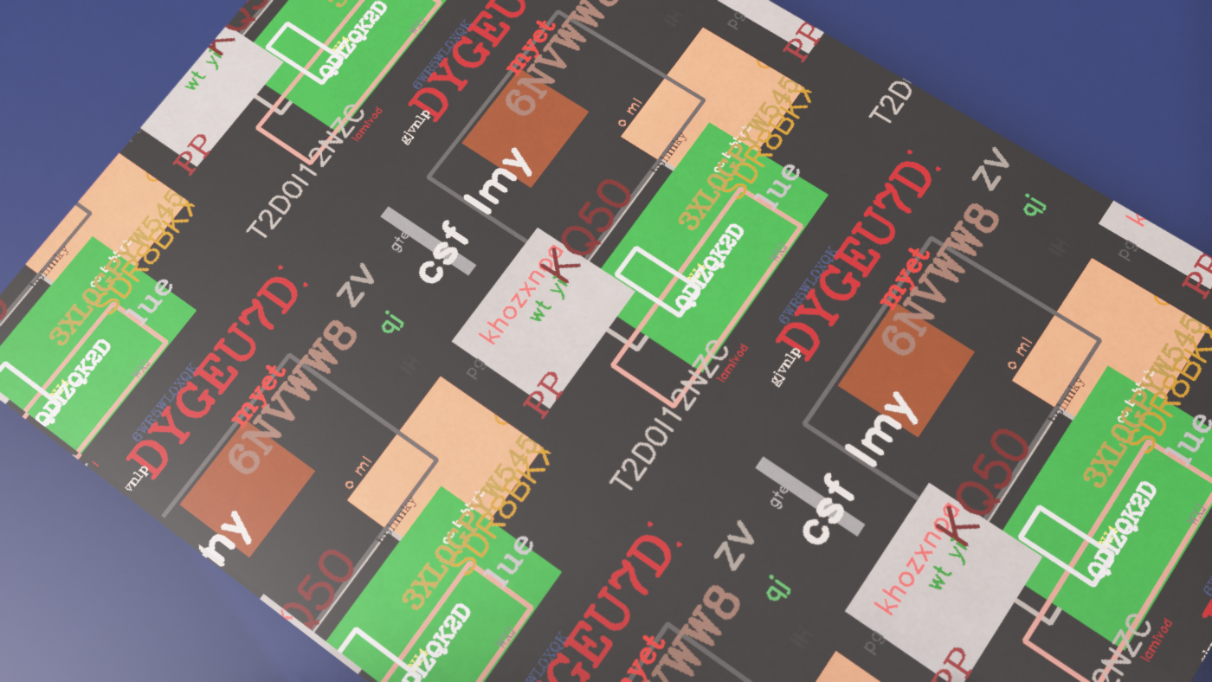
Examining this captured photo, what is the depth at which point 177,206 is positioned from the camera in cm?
21.8

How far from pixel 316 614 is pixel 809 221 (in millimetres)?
95

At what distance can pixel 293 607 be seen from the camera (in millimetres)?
199

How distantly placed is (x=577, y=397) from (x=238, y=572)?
0.186 feet

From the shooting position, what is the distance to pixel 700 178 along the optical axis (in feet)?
0.699

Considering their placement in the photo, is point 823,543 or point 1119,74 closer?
point 823,543

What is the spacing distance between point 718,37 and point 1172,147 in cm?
7.8

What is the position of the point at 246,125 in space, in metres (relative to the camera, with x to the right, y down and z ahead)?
(-0.059, -0.035, 0.221)

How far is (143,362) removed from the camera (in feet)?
0.692

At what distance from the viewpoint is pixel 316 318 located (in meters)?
0.211

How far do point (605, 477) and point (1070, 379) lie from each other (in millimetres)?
71

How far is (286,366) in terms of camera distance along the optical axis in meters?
0.209

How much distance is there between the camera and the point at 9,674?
0.696 ft

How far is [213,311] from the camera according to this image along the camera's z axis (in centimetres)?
21.2

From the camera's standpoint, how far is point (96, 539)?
21.7cm

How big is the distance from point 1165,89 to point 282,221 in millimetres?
148

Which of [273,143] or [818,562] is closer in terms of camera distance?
[818,562]

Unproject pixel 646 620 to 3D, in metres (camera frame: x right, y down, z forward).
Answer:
(0.006, 0.040, 0.195)

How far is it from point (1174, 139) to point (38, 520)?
19.7 cm

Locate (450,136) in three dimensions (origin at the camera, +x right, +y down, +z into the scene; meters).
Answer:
(-0.025, -0.033, 0.218)
